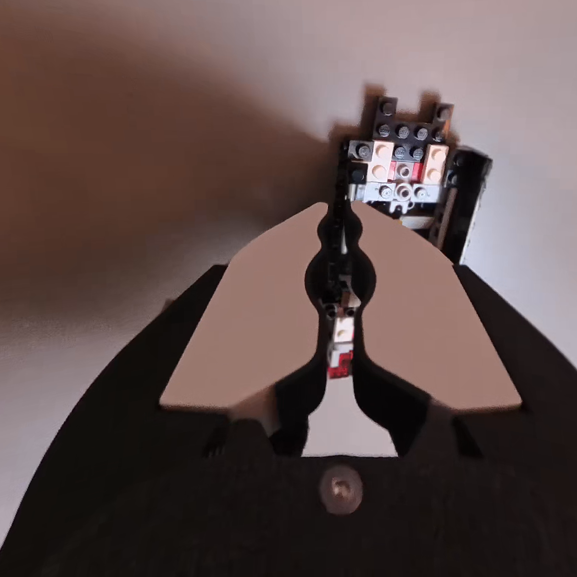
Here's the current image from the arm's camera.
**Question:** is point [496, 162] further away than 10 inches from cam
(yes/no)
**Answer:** no

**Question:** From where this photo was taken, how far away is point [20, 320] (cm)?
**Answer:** 16.9

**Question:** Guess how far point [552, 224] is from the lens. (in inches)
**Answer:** 6.8

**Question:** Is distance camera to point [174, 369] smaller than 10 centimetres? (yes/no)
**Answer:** yes

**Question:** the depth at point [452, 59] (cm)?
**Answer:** 12.4

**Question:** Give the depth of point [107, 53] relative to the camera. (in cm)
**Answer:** 11.7

